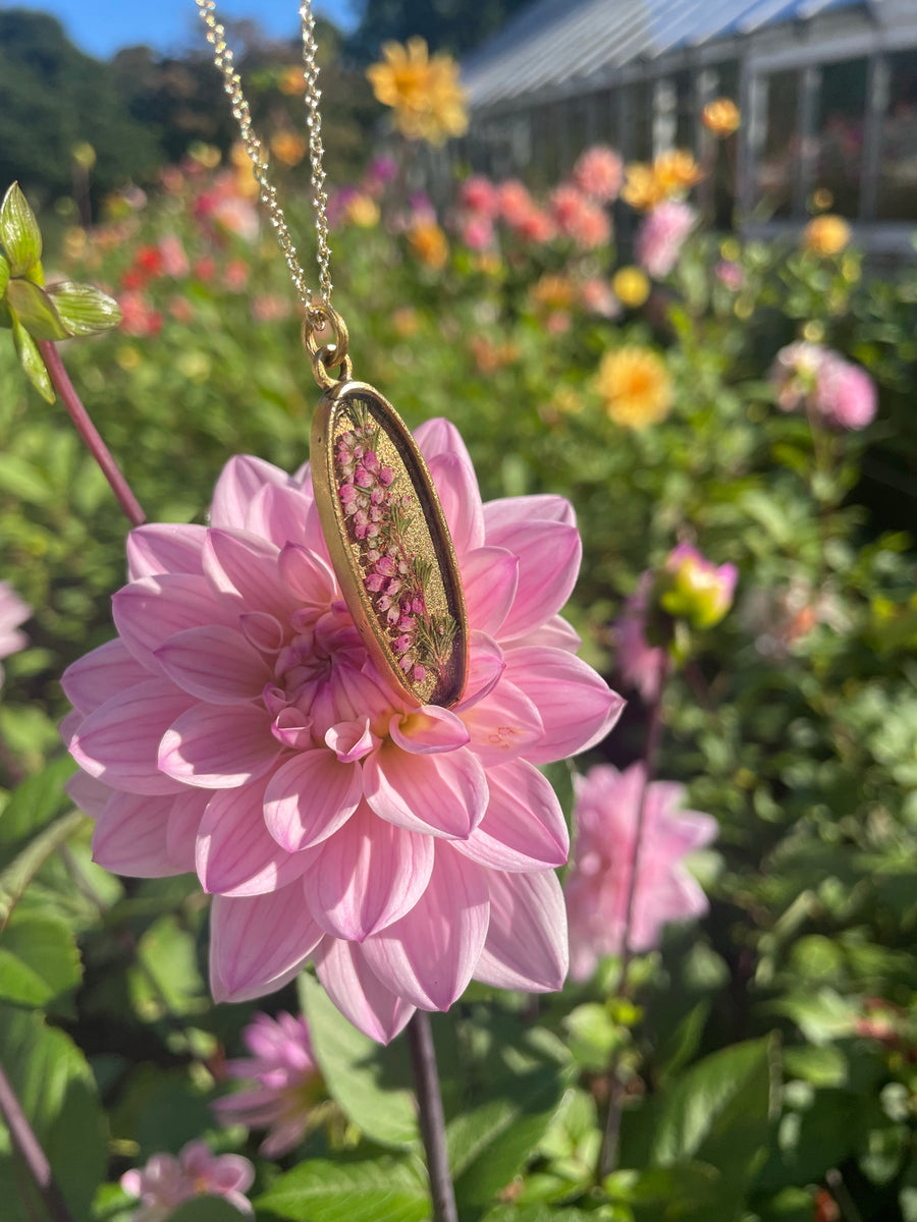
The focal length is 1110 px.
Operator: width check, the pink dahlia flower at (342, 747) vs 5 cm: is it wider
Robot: yes
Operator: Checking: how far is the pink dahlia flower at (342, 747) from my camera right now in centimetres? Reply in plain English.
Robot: Around 17.6 cm.
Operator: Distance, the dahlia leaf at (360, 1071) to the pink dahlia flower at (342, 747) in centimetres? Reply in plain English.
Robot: It's about 10.8 cm.
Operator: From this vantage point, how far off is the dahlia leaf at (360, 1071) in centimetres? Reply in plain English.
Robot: 24.8 cm, roughly.
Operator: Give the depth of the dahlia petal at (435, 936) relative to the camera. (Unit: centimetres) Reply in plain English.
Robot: The depth is 17.2 cm.
